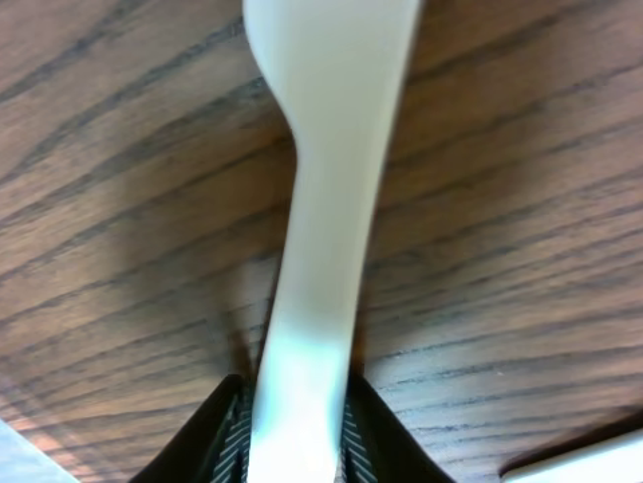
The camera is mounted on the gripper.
Relative to the camera, is point [24, 31] nearer than point [509, 345]? (yes/no)

yes

Camera-to-point [150, 244] range? Round it.

3 inches

need distance point [509, 345] to point [150, 244]
Round it.

3 inches

whether point [259, 42] is farther from the viewer than point [580, 432]
(yes/no)

no

